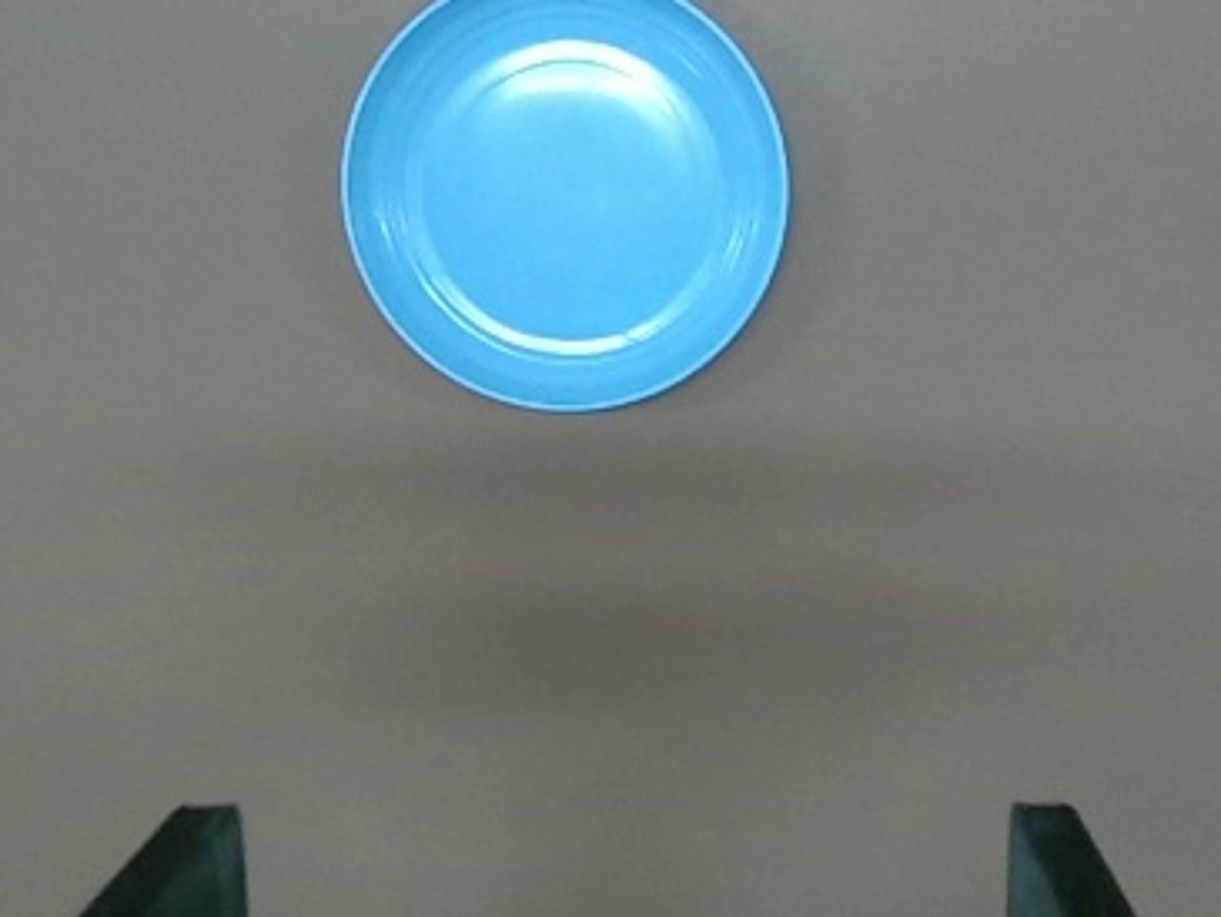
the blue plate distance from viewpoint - 591 mm
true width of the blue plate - 199 mm
